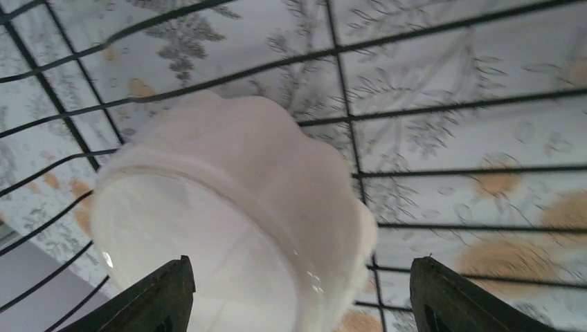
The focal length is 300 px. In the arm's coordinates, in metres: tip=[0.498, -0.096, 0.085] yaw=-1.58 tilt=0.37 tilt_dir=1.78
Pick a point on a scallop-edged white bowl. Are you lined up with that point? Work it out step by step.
Scallop-edged white bowl: pixel (223, 190)
Going straight down, the gripper lands at: (309, 254)
Error right in the picture ≈ -0.028 m
Error up in the picture ≈ 0.023 m
Picture right, in the arm's axes = (cos(yaw), sin(yaw)) = (cos(-1.58), sin(-1.58)) = (-0.009, -1.000)
Picture up, in the arm's axes = (-sin(yaw), cos(yaw)) = (1.000, -0.009)
Move = error right * picture right + error up * picture up = -0.028 * (-0.009, -1.000) + 0.023 * (1.000, -0.009) = (0.023, 0.028) m
Target = tip + move = (0.498, -0.096) + (0.023, 0.028) = (0.521, -0.068) m
Distance to move = sqrt(0.023^2 + 0.028^2) = 0.036 m
Lined up (within 0.02 m)? 0.036 >= 0.02, so no
